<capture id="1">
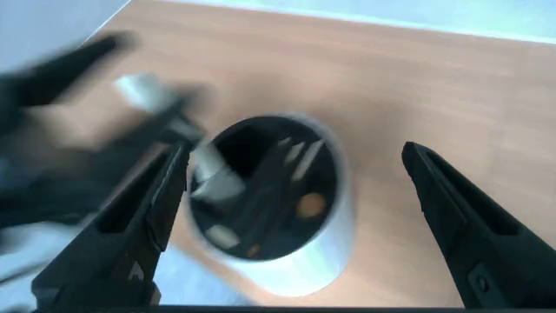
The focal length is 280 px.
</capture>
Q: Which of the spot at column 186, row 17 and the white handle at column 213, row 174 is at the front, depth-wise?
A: It looks like the white handle at column 213, row 174 is nearer.
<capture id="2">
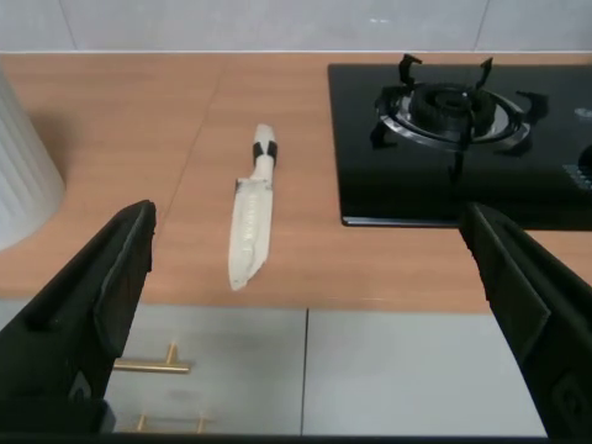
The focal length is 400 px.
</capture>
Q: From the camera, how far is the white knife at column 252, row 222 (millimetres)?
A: Approximately 409 mm.
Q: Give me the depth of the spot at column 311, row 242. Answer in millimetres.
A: The camera is 410 mm from the spot at column 311, row 242.
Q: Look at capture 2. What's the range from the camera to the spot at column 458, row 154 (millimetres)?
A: It's about 512 mm away.
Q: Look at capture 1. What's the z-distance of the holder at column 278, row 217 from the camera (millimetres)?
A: Approximately 233 mm.
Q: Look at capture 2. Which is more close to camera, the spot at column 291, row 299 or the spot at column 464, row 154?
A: Pretty sure it's the spot at column 291, row 299.
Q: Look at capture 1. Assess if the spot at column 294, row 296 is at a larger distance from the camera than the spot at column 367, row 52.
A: no
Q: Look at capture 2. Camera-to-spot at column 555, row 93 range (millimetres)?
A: 628 mm, roughly.
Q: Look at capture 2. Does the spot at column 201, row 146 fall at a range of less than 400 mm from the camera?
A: no
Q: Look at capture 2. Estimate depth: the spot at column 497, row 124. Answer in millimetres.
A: That's 560 mm.
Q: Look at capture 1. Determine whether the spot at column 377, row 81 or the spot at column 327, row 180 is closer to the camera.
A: Pretty sure it's the spot at column 327, row 180.
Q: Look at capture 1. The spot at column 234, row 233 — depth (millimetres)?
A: The camera is 236 mm from the spot at column 234, row 233.
